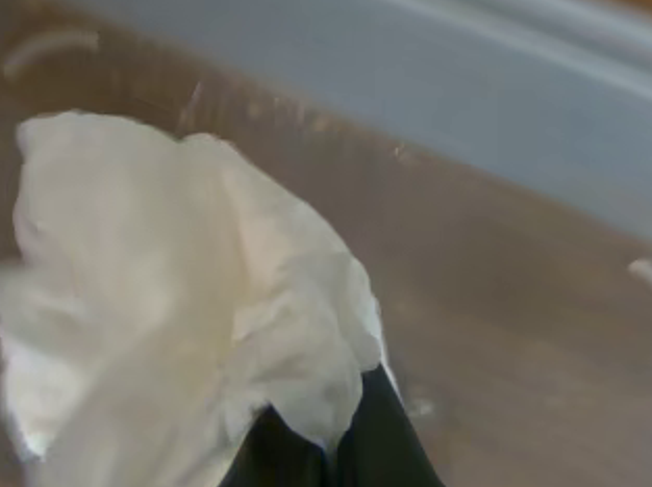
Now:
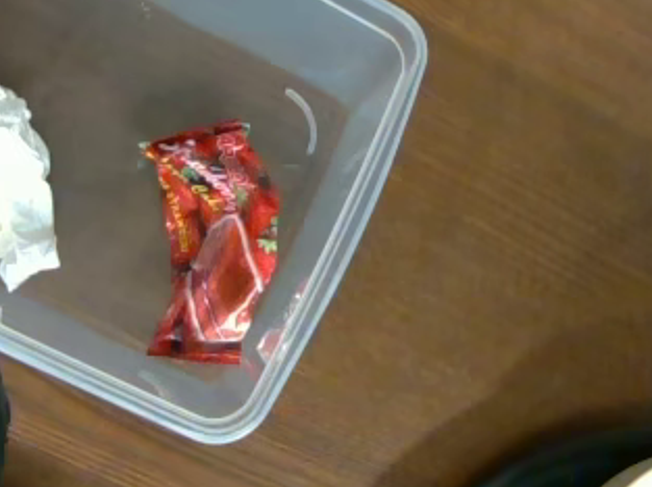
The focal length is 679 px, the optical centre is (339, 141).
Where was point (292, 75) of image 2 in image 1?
[644, 240]
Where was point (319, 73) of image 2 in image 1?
out of view
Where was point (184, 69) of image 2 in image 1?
[471, 241]
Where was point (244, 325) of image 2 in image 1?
out of view
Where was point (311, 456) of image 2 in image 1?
out of view
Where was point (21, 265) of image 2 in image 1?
out of view
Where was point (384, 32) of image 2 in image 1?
out of view
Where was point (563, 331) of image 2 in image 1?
out of view
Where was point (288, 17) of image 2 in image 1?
out of view
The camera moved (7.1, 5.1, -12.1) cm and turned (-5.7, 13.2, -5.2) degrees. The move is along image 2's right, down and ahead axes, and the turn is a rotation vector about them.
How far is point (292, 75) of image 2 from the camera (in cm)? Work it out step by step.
Same point in image 1: (644, 240)
Lens distortion: small
Corrected for the turn = (644, 240) rotated by (5.7, -13.2, 5.2) degrees = (463, 185)
Shift in x = 463 − 292 = 171 px
Pixels from centre = 463 − 339 = 124 px
Depth = (focal length × move right − pixels from centre × move ahead) ÷ shift = (679 × 7.1 − 124 × (-12.1)) ÷ 171 = (4820.9 − (-1500.4)) ÷ 171 = 6321.3 ÷ 171 = 37.0 cm
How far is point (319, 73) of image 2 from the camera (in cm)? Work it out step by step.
Same point in image 1: out of view, so can't triangulate
Estimated depth ≈ 36.3 cm
